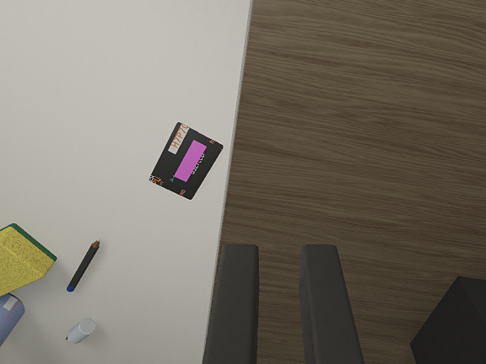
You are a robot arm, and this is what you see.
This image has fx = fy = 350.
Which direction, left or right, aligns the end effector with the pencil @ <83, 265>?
left

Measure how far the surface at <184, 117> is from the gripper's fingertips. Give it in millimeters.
268

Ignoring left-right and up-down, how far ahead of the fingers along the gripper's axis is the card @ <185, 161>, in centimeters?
25.1

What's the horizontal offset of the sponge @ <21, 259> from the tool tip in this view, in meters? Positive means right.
-0.310

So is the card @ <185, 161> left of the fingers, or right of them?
left

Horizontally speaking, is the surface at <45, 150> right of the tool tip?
no

